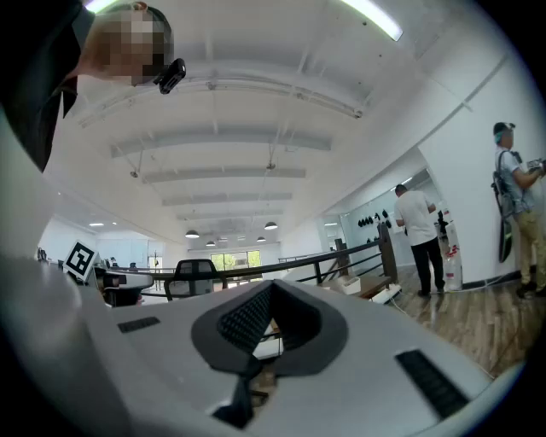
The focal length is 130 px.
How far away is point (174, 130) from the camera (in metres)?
2.02

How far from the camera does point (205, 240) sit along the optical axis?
6.30m

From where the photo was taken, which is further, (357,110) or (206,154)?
(206,154)

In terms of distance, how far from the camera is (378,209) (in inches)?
143.07

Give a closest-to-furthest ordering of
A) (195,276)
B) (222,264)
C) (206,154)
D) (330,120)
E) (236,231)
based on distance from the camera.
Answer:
(195,276), (330,120), (206,154), (222,264), (236,231)

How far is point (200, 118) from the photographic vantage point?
1980 millimetres

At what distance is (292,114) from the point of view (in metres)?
2.24

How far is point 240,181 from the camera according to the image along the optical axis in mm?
4246

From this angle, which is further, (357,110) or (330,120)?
(330,120)

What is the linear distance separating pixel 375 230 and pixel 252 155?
467.4cm

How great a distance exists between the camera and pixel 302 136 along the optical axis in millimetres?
2872

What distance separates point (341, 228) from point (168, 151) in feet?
20.83

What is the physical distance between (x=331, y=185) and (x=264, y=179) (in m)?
2.07

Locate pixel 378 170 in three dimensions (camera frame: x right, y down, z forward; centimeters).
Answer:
(196.6, -84.9, 191.1)

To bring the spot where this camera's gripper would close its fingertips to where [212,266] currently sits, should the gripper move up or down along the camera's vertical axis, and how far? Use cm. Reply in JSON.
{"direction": "down", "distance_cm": 39.3}

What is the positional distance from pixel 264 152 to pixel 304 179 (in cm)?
196.5

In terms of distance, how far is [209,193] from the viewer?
15.107 ft

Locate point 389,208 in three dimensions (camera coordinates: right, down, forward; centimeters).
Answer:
(370.5, -22.9, 323.1)

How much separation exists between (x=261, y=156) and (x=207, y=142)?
149.3cm

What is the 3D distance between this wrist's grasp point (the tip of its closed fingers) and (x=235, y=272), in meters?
1.27

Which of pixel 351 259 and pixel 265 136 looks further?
pixel 351 259

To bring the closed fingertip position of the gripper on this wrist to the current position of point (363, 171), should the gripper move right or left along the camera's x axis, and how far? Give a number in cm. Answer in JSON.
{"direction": "right", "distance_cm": 188.3}

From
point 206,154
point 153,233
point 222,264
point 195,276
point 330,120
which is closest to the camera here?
point 195,276

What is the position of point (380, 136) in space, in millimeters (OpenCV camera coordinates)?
(1989, -1477, 1724)

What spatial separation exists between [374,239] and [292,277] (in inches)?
132.98

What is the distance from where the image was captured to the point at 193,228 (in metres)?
5.88

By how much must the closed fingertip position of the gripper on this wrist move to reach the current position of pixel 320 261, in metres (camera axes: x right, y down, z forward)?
(0.593, 0.507, 1.362)
